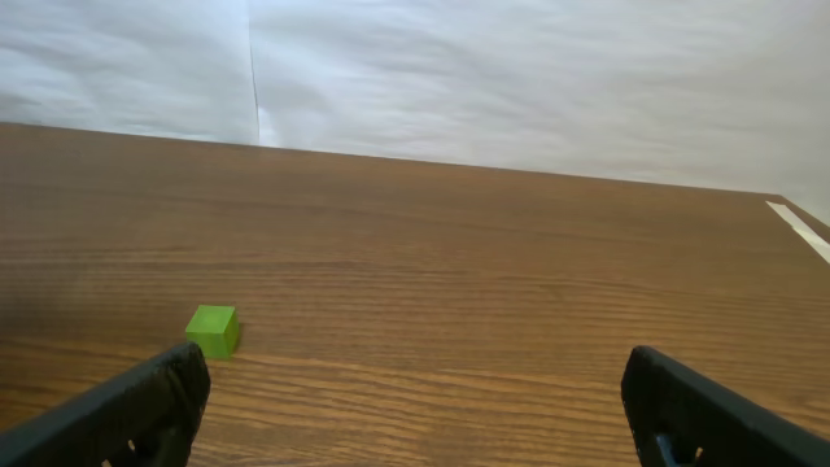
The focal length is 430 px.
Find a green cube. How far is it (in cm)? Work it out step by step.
Location: (212, 331)
Opposite edges: (186, 331), (237, 331)
Size in pixels = 237 − 186 = 51 px
True size ≈ 3.4 cm
Distance from the camera = focal length × true size / size in pixels = 430 × 3.4 / 51 = 28.7 cm
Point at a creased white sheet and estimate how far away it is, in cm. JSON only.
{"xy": [122, 66], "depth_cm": 57.5}
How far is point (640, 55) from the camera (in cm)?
55.1
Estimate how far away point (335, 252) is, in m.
0.429
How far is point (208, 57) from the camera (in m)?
0.565
